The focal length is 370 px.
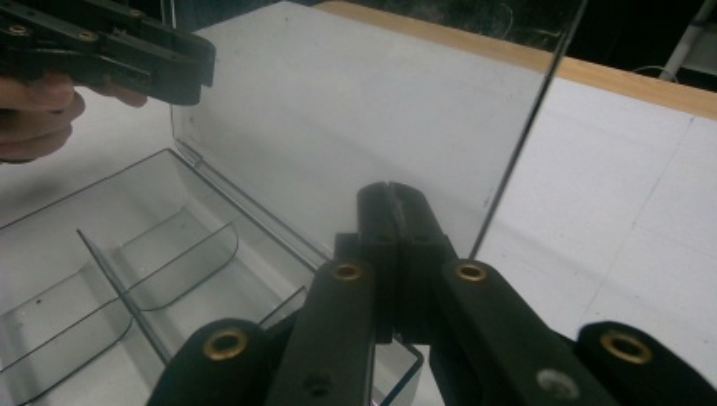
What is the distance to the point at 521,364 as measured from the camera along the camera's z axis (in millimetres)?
50

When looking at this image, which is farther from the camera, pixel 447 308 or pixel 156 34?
pixel 156 34

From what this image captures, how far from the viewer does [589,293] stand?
180 mm

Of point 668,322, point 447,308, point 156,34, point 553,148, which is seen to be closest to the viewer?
point 447,308

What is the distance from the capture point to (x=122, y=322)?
180 millimetres

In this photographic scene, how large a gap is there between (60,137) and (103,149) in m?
0.065

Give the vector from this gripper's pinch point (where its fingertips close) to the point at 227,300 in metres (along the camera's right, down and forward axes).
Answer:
(-0.075, 0.043, 0.074)

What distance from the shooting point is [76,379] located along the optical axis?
0.529 ft

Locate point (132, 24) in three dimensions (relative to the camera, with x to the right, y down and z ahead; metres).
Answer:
(-0.127, -0.101, 0.206)

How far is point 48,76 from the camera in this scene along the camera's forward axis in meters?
0.174

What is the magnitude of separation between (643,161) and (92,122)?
1.436ft

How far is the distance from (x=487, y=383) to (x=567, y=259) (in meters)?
0.171

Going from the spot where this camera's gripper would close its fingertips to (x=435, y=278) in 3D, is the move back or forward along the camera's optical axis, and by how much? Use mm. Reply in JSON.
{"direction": "back", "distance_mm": 38}

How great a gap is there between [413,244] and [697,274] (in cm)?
19.4

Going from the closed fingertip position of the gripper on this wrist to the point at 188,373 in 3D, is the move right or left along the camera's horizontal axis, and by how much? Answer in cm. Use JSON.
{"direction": "left", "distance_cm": 3.3}

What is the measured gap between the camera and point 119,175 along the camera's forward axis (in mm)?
197

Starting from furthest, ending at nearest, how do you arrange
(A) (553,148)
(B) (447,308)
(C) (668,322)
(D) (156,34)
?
(A) (553,148)
(D) (156,34)
(C) (668,322)
(B) (447,308)

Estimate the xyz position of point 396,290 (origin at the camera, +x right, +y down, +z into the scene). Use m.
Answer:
(0.008, 0.019, 0.080)

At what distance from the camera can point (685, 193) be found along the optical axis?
226 mm

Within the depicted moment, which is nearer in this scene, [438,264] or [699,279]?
[438,264]

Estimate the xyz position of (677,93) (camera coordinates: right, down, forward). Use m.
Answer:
(0.289, -0.099, 0.331)

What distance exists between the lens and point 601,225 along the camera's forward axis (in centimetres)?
21.1

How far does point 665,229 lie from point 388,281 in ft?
0.691

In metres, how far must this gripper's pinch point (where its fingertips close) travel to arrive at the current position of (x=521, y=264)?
0.116

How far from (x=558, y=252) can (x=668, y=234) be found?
66mm

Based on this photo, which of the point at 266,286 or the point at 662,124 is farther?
the point at 662,124

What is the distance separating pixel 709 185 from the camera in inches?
9.07
